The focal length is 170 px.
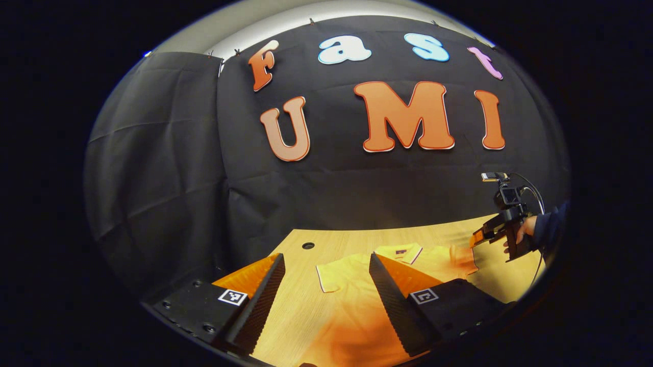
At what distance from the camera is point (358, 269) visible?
0.45 metres

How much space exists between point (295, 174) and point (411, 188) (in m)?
0.49

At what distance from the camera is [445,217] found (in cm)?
56.8

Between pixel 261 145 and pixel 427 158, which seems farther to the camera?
pixel 261 145

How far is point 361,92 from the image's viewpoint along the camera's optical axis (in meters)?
0.50

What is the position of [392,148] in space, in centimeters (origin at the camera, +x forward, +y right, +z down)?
(54.5, 24.1, -16.2)

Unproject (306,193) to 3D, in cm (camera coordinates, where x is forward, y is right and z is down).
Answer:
(72.0, -8.7, 2.9)

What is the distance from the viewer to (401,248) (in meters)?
0.50

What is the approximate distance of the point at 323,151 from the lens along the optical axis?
0.63 metres

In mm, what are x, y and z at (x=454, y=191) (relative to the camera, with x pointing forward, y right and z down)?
(517, 523, 17)

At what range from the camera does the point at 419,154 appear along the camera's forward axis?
0.52m

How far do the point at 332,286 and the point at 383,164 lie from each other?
0.50 m

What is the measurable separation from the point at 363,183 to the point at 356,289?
1.432 ft

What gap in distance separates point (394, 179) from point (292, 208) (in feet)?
1.61

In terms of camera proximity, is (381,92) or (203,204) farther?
(203,204)

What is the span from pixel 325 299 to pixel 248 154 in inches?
30.81

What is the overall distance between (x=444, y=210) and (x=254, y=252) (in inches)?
42.52

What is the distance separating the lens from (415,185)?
57.0cm

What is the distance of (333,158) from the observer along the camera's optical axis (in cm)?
63.1

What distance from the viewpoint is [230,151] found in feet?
2.54
